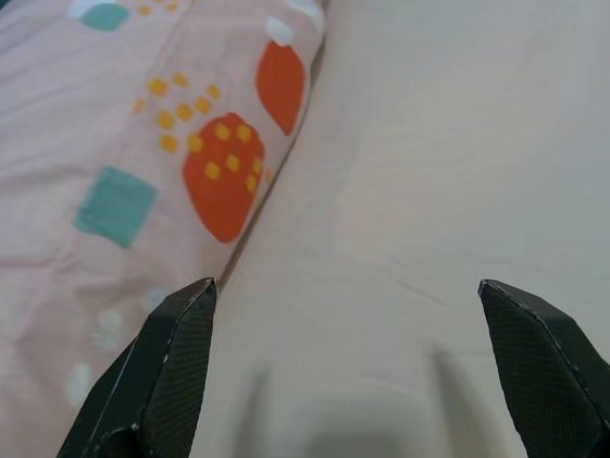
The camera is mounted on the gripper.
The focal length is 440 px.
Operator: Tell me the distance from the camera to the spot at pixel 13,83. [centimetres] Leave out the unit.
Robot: 23.5
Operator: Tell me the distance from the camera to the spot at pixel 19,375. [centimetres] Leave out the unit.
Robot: 18.0
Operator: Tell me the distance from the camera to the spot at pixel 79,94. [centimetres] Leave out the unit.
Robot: 25.3
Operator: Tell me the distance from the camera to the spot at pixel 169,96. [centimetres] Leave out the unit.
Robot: 27.3
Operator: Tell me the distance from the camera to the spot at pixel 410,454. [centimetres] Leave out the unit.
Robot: 18.3
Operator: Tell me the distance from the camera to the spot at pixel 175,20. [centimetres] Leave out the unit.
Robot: 31.7
